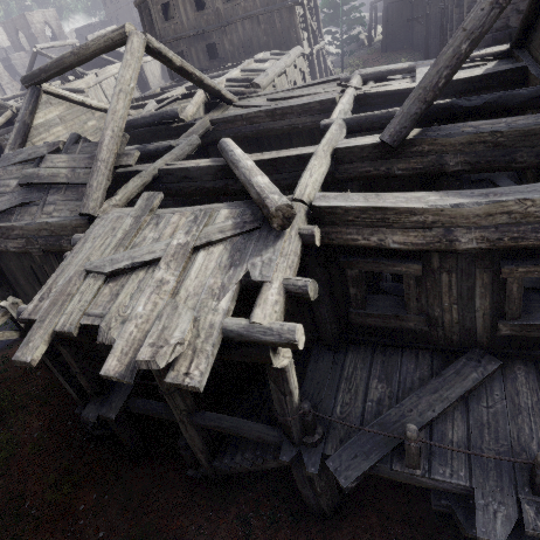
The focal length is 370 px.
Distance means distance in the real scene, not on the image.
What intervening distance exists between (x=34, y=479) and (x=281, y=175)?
10.1 m

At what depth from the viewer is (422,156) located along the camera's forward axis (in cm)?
757

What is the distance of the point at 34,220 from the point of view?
29.1 feet

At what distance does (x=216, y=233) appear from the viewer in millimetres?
6267

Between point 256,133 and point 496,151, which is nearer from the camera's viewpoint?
point 496,151

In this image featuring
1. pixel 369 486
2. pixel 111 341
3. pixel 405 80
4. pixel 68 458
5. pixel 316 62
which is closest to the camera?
pixel 111 341

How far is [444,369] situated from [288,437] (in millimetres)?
2947

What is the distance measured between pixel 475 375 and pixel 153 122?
504 inches

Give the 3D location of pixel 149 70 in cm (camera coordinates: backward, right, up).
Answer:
(-3884, -1294, 2118)

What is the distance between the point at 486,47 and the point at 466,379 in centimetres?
1173

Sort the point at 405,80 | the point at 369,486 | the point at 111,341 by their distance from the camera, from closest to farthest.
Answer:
the point at 111,341, the point at 369,486, the point at 405,80

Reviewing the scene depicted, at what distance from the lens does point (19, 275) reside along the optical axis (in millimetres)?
10413

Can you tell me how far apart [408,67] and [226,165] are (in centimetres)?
730

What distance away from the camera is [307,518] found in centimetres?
770

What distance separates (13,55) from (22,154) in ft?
196

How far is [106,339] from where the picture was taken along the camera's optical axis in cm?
534

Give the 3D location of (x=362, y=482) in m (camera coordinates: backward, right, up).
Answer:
(-8.05, 1.93, -4.47)

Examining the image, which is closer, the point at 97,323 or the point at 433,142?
the point at 97,323

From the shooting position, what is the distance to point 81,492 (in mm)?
9033

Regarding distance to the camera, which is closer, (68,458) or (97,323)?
(97,323)

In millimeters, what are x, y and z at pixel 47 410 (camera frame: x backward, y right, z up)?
(-11288, -6929, -4356)

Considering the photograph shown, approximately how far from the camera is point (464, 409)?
6188 millimetres

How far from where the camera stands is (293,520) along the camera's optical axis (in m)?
7.71
